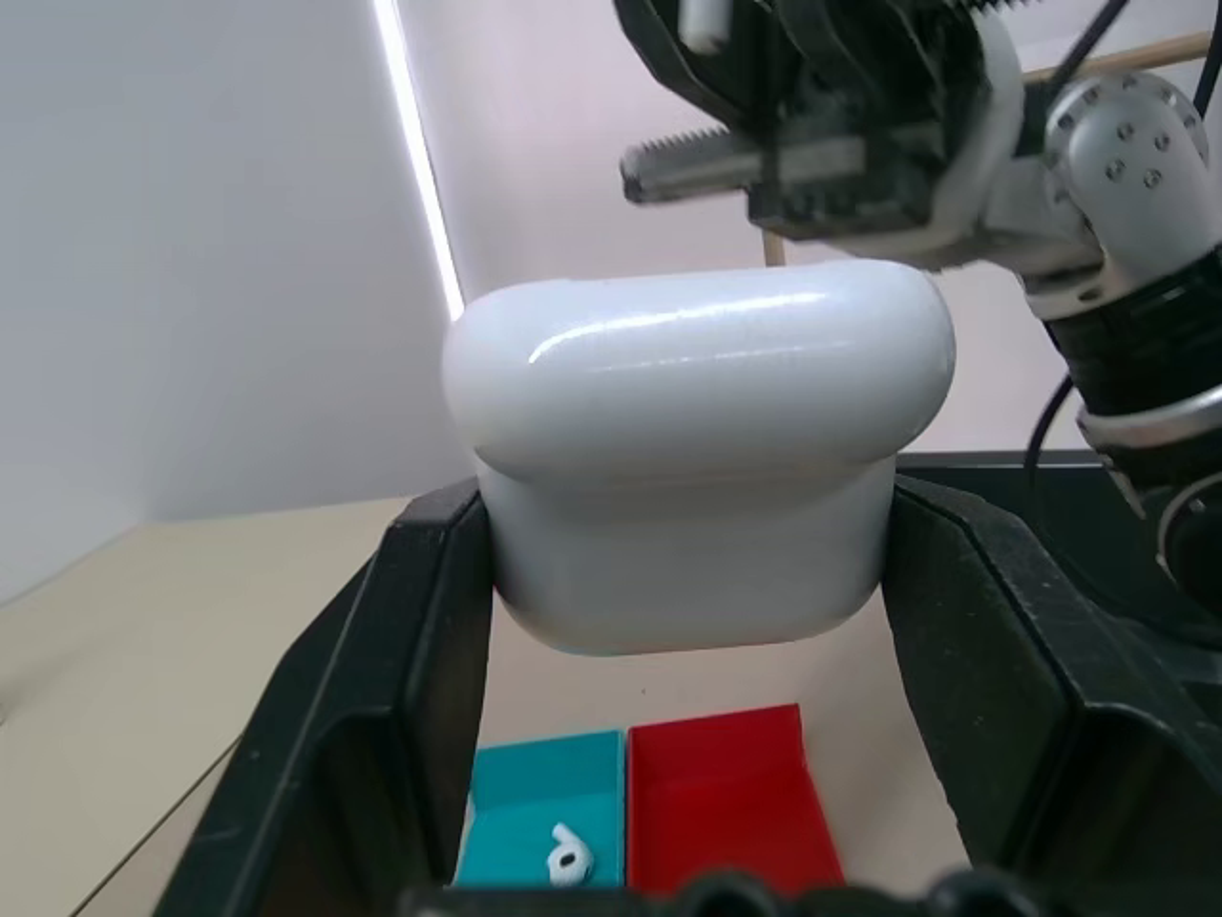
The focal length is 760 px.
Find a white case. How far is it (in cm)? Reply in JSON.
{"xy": [684, 440], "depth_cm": 7.4}
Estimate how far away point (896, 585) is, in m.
0.09
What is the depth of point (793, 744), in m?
0.31
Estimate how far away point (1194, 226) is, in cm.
22.8
